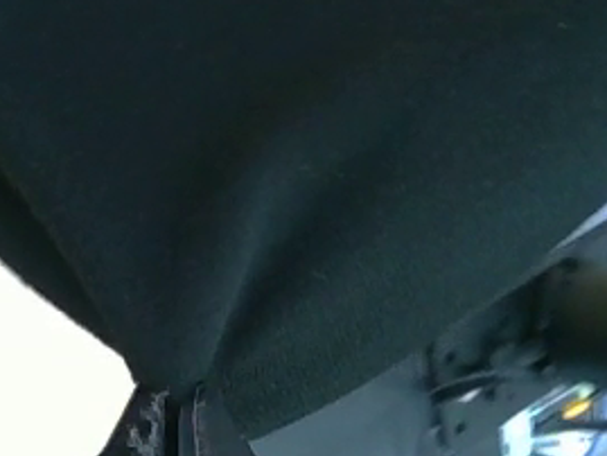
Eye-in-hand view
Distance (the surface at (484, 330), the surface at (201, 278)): 322 mm
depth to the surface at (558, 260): 483 mm
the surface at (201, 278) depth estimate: 147 mm
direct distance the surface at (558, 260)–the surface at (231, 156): 347 mm
